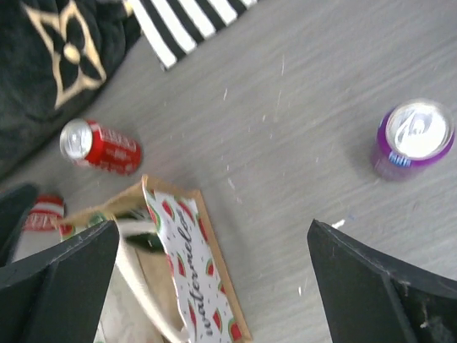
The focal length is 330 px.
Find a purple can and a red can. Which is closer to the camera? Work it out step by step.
Purple can: at (416, 133), depth ≈ 30.0 cm
Red can: at (89, 144), depth ≈ 43.0 cm
Depths: 30.0 < 43.0
Closer to the camera: purple can
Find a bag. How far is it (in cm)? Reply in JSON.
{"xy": [196, 300], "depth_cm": 38.1}
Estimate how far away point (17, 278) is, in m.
0.083
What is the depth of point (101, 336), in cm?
37.0
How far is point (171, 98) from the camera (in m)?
0.527
